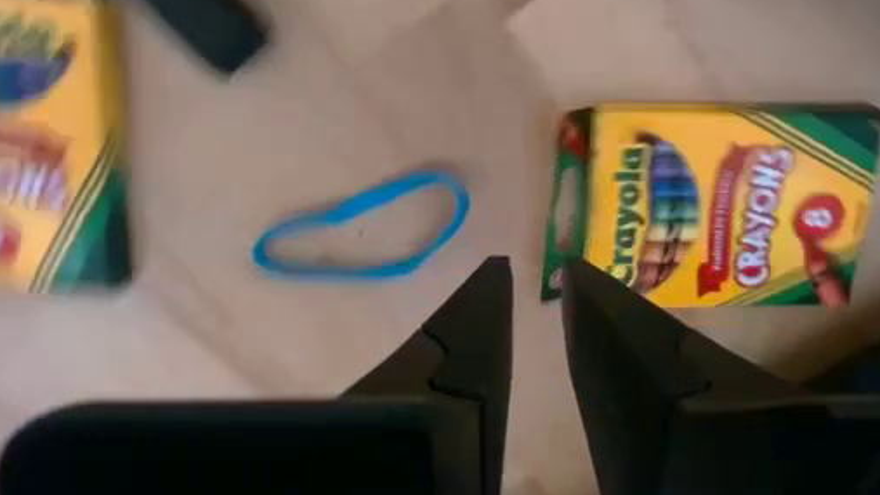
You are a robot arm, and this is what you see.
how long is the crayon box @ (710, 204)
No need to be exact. 109mm.
